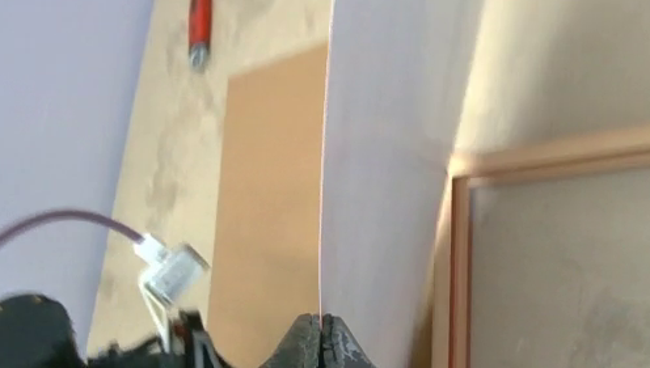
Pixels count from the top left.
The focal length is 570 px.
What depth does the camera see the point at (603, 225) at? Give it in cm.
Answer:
35.7 cm
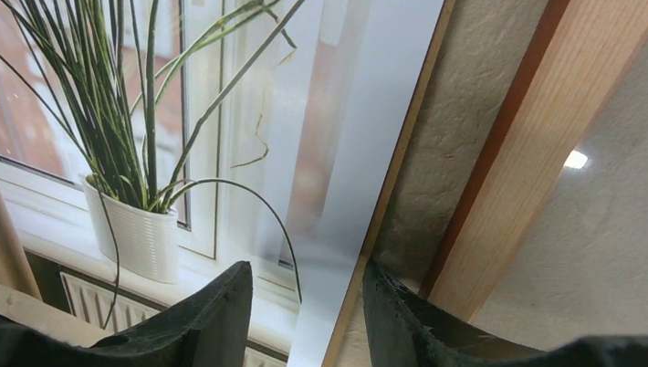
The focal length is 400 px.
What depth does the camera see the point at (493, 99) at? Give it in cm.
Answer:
10.5 cm
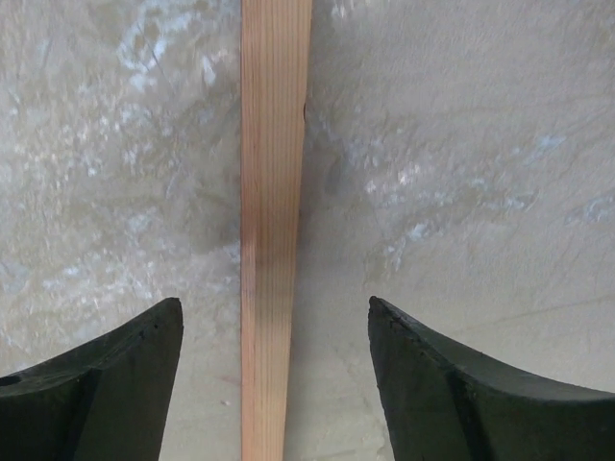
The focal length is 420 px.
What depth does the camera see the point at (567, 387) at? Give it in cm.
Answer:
7.2 cm
